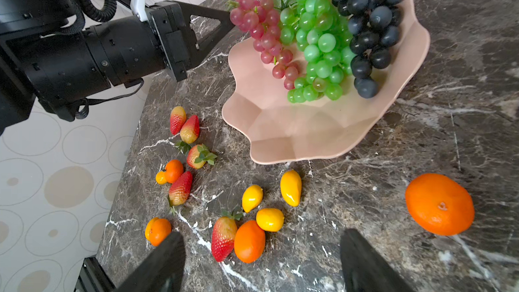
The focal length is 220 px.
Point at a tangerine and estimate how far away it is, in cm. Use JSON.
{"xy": [439, 203], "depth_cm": 16.6}
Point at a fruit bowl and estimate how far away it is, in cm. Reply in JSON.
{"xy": [319, 129], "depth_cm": 25.6}
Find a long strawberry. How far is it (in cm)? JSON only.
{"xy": [181, 186], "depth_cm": 39.9}
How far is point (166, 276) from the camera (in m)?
0.077
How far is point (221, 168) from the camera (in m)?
0.381
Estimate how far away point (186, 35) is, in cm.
23.4
